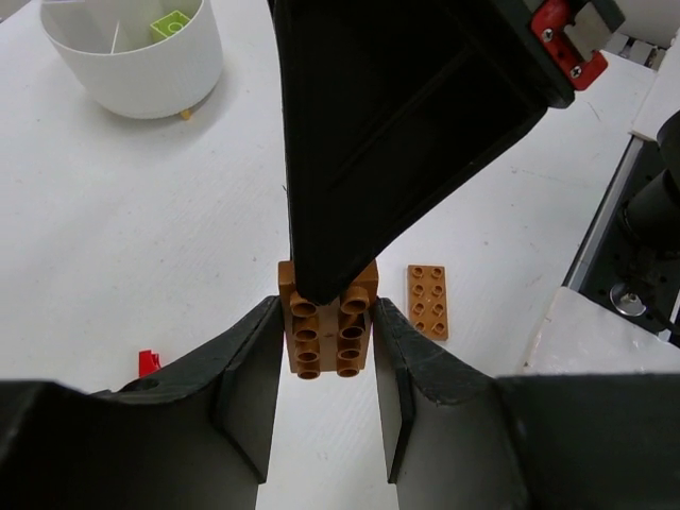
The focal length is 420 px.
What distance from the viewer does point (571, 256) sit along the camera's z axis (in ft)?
1.23

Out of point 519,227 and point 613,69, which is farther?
point 613,69

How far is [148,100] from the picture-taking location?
39.4cm

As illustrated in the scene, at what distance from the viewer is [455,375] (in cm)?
7.8

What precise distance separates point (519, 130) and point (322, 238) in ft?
0.19

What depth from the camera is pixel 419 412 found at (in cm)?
6.2

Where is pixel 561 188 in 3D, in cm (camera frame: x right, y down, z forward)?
(21.5, -7.1, 40.5)

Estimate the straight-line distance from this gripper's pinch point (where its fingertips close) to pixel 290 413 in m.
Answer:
0.20

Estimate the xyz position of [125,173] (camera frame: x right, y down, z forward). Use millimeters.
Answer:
(-215, -87, 410)

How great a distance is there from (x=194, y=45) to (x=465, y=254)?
313mm

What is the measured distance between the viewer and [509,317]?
0.35m

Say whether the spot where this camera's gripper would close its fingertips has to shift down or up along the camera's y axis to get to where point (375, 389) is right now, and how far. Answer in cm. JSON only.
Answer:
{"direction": "down", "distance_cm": 8.5}

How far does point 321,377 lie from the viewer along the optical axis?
32.9 cm

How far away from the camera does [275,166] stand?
1.358ft

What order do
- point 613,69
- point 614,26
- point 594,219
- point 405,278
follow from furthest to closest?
1. point 613,69
2. point 594,219
3. point 405,278
4. point 614,26

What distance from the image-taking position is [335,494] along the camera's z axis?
0.29 metres

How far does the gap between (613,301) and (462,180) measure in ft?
1.05

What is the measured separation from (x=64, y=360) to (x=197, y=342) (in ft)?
0.35

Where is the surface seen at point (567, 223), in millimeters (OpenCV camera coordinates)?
(212, -35, 389)

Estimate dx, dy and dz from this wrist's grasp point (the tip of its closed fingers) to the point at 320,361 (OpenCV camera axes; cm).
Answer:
(-0.3, 2.4, 1.6)

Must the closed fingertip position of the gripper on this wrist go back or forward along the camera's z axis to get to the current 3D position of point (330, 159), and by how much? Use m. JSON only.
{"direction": "back", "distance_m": 0.041}

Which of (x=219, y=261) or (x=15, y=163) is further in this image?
(x=15, y=163)

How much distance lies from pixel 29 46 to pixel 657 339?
71.8 cm

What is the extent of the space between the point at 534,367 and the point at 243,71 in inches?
16.68

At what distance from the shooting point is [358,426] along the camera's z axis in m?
0.31

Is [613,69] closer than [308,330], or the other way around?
[308,330]

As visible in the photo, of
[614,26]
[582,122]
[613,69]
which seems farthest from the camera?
[613,69]
